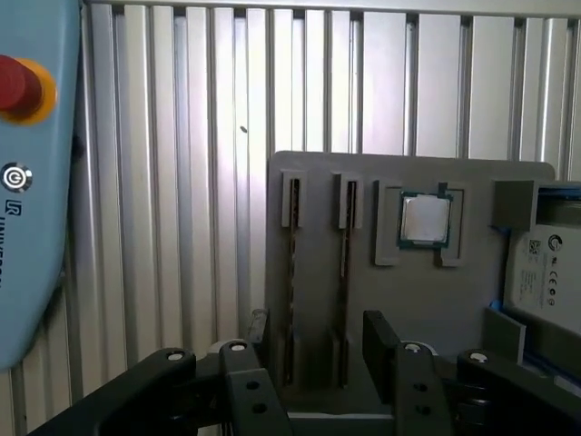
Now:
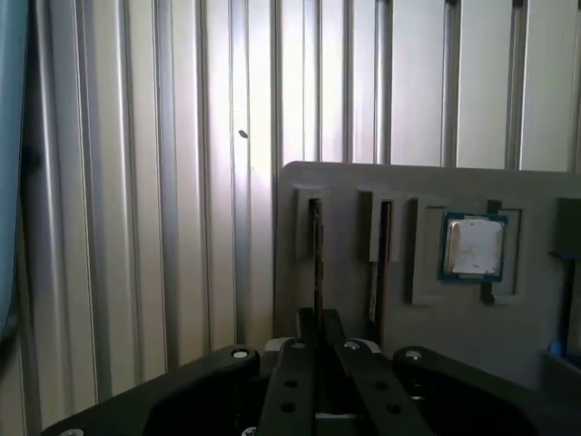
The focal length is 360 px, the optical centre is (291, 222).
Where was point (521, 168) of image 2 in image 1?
[467, 158]
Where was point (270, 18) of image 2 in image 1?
[265, 36]
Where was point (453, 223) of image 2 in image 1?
[407, 200]
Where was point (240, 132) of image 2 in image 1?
[241, 127]
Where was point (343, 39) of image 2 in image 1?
[324, 53]
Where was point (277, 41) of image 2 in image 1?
[270, 54]
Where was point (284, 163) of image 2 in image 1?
[276, 152]
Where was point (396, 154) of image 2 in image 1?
[365, 146]
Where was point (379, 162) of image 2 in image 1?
[351, 153]
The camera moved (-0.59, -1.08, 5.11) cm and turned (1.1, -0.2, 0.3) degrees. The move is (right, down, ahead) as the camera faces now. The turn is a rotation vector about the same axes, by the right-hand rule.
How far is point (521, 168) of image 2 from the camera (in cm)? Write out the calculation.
In image 1: (467, 158)
Lens distortion: small
Without the rotation = (467, 158) rotated by (-1.1, 0.2, -0.3) degrees = (468, 164)
Parallax in x = 468 − 521 = -53 px
Pixels from centre = 468 − 291 = 177 px
Depth = (focal length × move right − pixels from centre × move ahead) ÷ parallax = (360 × (-0.59) − 177 × 5.11) ÷ (-53) = (-212.4 − 904.47) ÷ (-53) = -1116.87 ÷ (-53) = 21.1 cm
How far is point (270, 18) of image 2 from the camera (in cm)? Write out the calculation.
In image 1: (265, 36)
Lens distortion: small
Without the rotation = (265, 36) rotated by (-1.1, 0.2, -0.3) degrees = (266, 45)
Parallax in y = 45 − 18 = 27 px
Pixels from centre = 45 − 222 = -177 px
Depth = (focal length × move down − pixels from centre × move ahead) ÷ parallax = (360 × (-1.08) − (-177) × 5.11) ÷ 27 = (-388.8 − (-904.47)) ÷ 27 = 515.67 ÷ 27 = 19.1 cm
